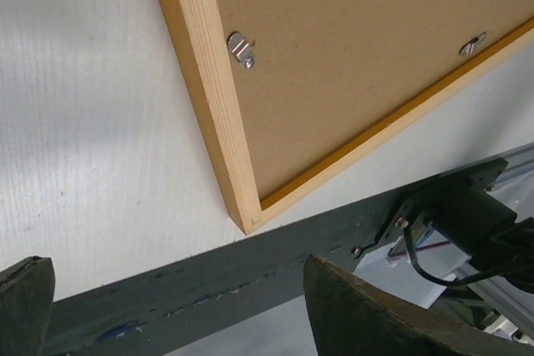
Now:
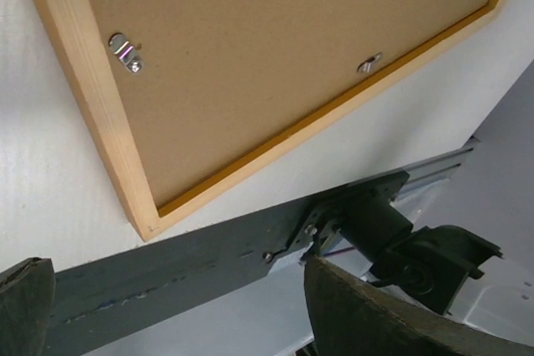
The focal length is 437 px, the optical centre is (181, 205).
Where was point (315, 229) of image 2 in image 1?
[406, 222]
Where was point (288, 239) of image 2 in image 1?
[377, 233]
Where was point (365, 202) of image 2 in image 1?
[460, 192]
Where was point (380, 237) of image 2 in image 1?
[479, 229]
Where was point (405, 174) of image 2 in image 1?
[503, 161]
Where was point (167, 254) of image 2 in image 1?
[261, 249]
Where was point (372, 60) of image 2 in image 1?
[475, 41]
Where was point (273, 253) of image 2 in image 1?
[361, 248]
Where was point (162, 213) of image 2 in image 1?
[264, 206]
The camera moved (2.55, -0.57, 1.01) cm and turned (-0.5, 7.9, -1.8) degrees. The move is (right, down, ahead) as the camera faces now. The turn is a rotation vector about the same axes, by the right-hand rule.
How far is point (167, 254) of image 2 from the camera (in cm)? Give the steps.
Match in image 1: (261, 249)
Lens distortion: small
With the camera's turn undone = (261, 249) rotated by (0.5, -7.9, 1.8) degrees = (199, 246)
Disparity in x = 199 − 167 = 32 px
Pixels from centre = 199 − 181 = 18 px
Depth = (focal length × move right − pixels from centre × move ahead) / disparity = (437 × 2.55 − 18 × 1.01) / 32 = (1114.35 − 18.18) / 32 = 1096.17 / 32 = 34.3 cm
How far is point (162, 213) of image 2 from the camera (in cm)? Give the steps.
Match in image 1: (264, 206)
Lens distortion: small
With the camera's turn undone = (264, 206) rotated by (0.5, -7.9, 1.8) degrees = (203, 204)
Disparity in x = 203 − 162 = 41 px
Pixels from centre = 203 − 181 = 22 px
Depth = (focal length × move right − pixels from centre × move ahead) / disparity = (437 × 2.55 − 22 × 1.01) / 41 = (1114.35 − 22.22) / 41 = 1092.13 / 41 = 26.6 cm
